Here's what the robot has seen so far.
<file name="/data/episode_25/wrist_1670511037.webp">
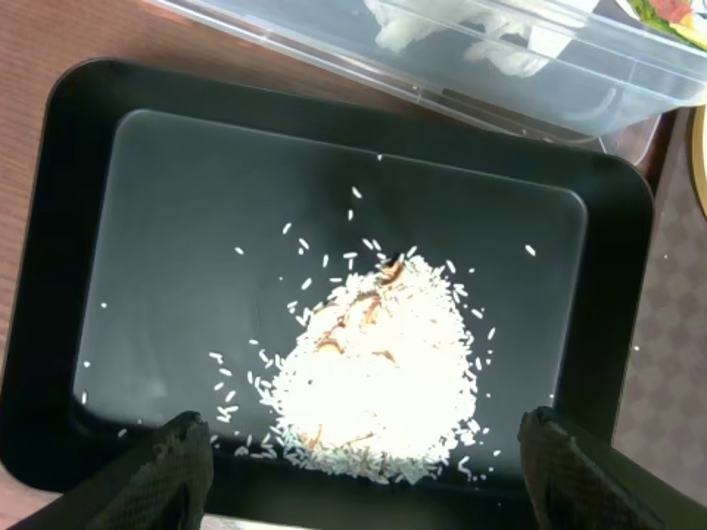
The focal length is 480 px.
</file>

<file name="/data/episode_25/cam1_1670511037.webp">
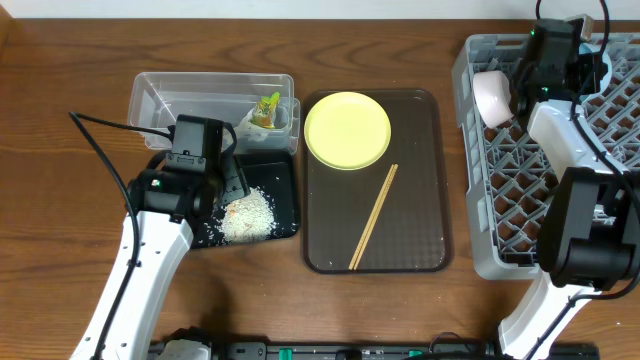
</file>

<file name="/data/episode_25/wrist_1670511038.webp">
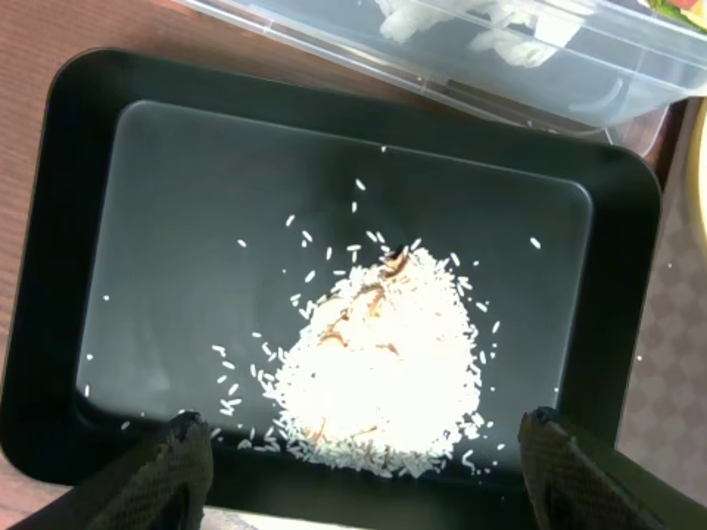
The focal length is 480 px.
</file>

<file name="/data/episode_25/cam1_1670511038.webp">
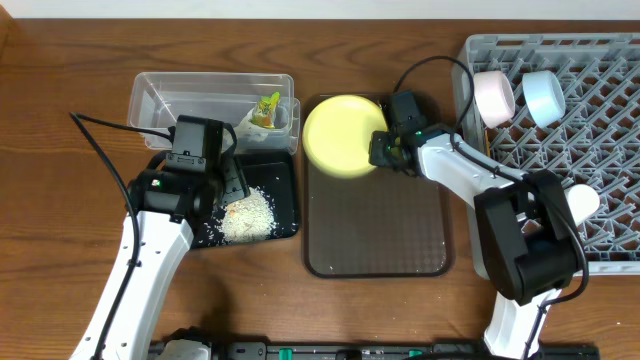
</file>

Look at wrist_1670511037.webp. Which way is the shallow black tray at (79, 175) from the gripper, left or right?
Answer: Left.
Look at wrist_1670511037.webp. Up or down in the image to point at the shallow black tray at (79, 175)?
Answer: Up.
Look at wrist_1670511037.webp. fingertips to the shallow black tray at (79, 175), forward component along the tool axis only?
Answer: 14.6 cm.
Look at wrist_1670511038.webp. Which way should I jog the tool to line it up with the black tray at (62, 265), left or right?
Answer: Left.
